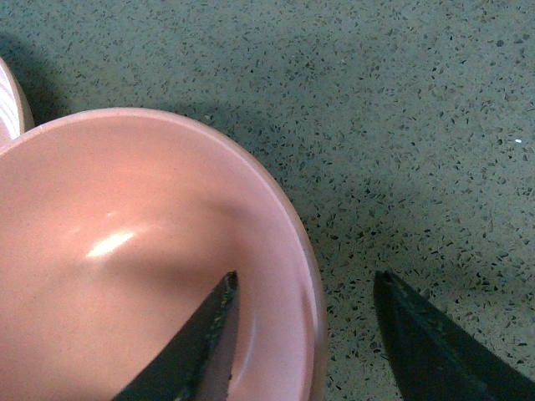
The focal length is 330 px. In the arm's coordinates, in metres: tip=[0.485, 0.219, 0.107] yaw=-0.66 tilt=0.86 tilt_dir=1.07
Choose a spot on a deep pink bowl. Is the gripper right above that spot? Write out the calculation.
Deep pink bowl: at (125, 251)
Going straight down, the gripper lands at: (293, 279)
Gap right in the image: about -0.083 m
Gap up in the image: about 0.017 m
Image right, in the arm's axes = (cos(yaw), sin(yaw)) = (cos(-0.66), sin(-0.66)) = (0.790, -0.613)
Image up, in the arm's axes = (-sin(yaw), cos(yaw)) = (0.613, 0.790)
Move = gap right * image right + gap up * image up = -0.083 * (0.790, -0.613) + 0.017 * (0.613, 0.790) = (-0.055, 0.064) m
Target = tip + move = (0.485, 0.219) + (-0.055, 0.064) = (0.430, 0.283) m
Distance to move = sqrt((-0.055)^2 + 0.064^2) = 0.084 m
Lined up (within 0.02 m)? 0.084 >= 0.02, so no
